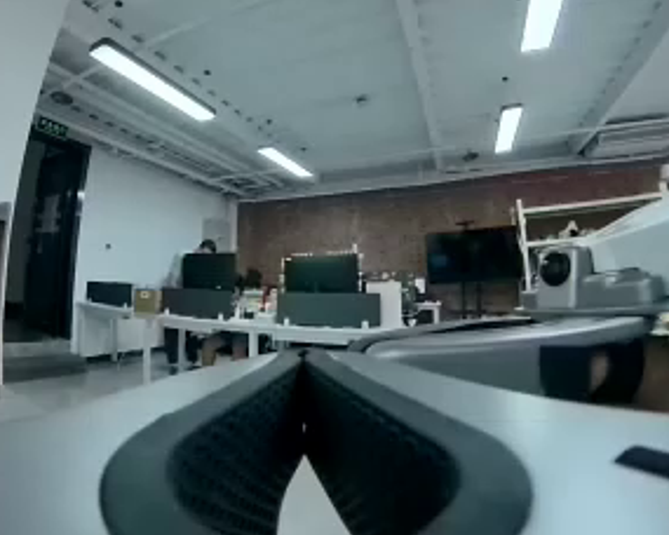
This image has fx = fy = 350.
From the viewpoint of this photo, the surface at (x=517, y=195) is 452 cm away.
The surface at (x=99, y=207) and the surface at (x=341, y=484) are 456 cm apart.
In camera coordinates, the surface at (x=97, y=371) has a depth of 327 cm.
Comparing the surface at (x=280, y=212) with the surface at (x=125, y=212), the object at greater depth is the surface at (x=280, y=212).
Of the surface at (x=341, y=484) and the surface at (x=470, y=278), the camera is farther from the surface at (x=470, y=278).
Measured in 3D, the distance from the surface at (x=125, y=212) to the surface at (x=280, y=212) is 217 cm.
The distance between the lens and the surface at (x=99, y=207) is 364 cm.
